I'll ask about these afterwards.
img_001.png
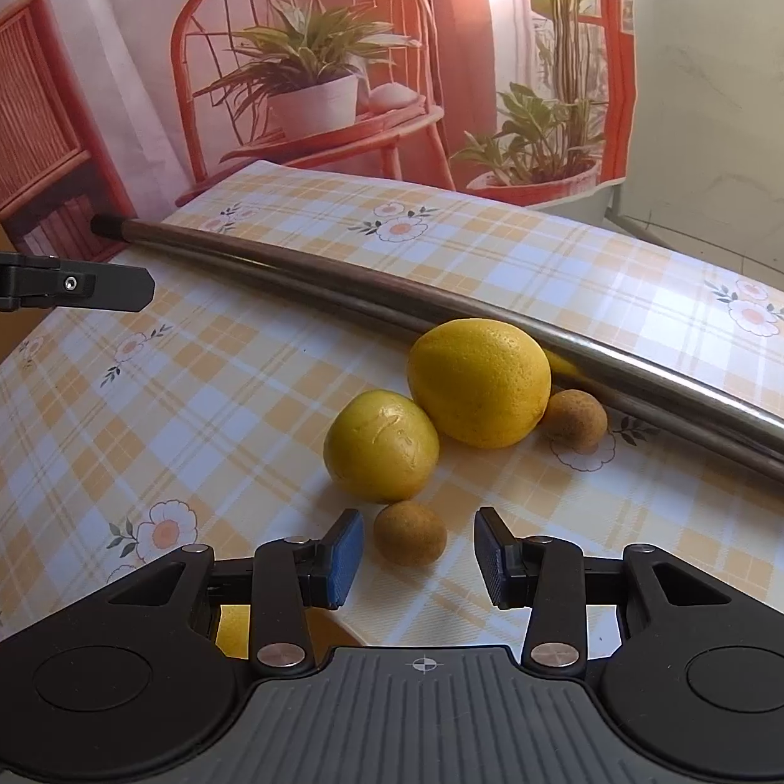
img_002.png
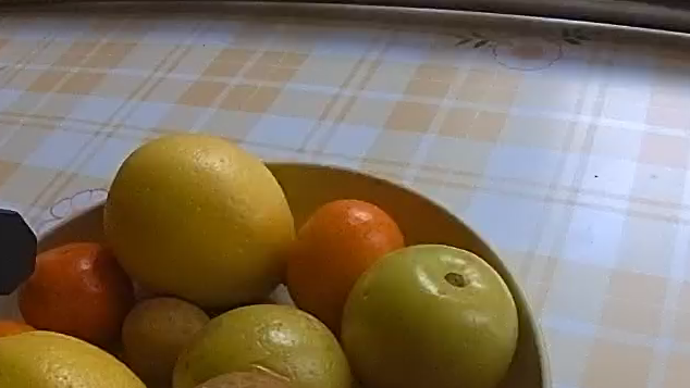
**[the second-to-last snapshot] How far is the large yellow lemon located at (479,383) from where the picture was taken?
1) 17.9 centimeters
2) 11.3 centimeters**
1) 17.9 centimeters

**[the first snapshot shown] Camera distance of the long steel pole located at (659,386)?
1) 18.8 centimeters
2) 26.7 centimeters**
1) 18.8 centimeters

